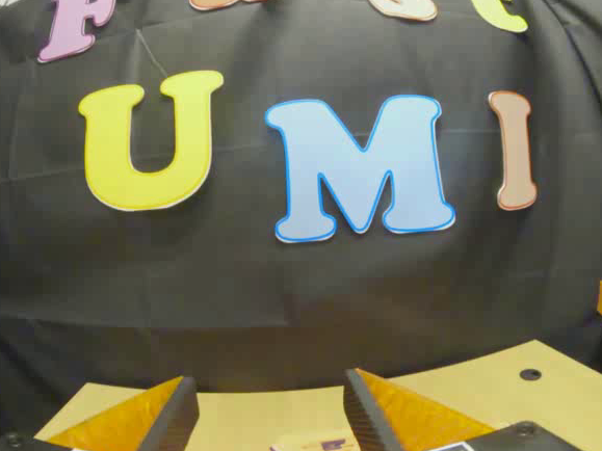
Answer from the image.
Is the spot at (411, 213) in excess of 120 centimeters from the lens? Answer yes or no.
no

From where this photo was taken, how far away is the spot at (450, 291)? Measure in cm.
around 68.7 centimeters

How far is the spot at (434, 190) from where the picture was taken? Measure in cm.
around 68.7 centimeters

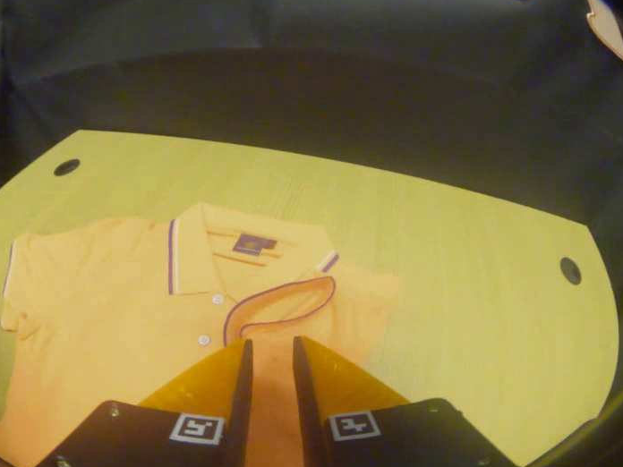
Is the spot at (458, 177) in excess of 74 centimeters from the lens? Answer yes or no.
no

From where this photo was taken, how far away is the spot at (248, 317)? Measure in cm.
around 21.0 centimeters

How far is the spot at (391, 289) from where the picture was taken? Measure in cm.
around 26.9 centimeters

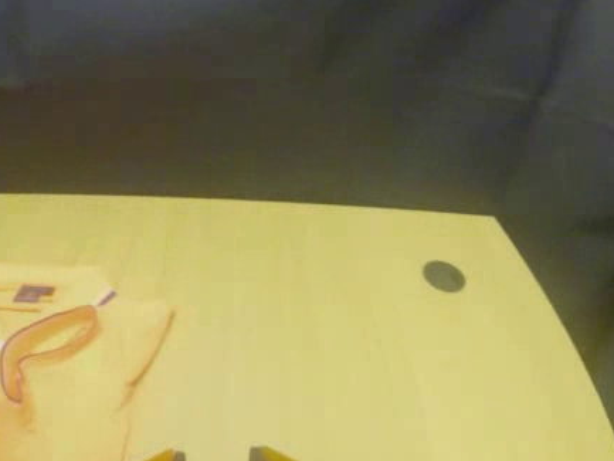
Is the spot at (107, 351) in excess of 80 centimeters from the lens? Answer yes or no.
no

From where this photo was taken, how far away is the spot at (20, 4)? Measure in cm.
around 40.8 centimeters

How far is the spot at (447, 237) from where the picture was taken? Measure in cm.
around 61.3 centimeters

